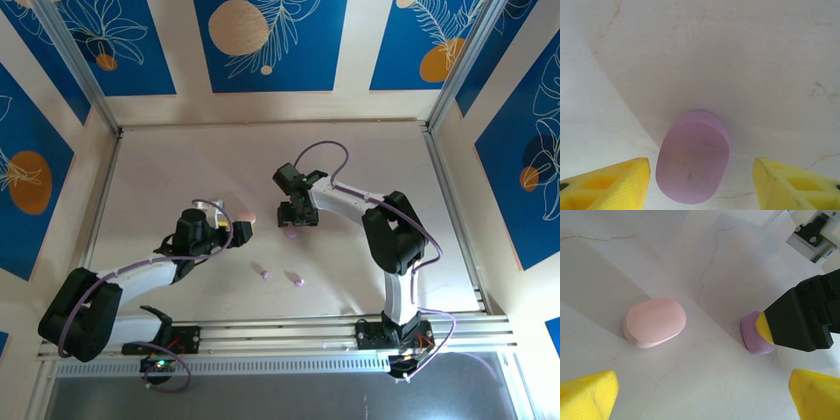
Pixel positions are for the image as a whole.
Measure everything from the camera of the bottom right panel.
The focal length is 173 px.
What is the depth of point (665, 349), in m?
0.176
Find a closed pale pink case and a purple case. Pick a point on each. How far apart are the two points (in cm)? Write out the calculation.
Closed pale pink case: pixel (654, 321), depth ≈ 15.3 cm
Purple case: pixel (757, 340), depth ≈ 22.0 cm
Gap across the image ≈ 11.7 cm
Depth gap = 22.0 − 15.3 = 6.7 cm
Straight-line distance = √(gap across the image² + depth gap²) = √(11.7² + 6.7²) = 13.5 cm
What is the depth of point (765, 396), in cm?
22.0
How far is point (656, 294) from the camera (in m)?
0.197
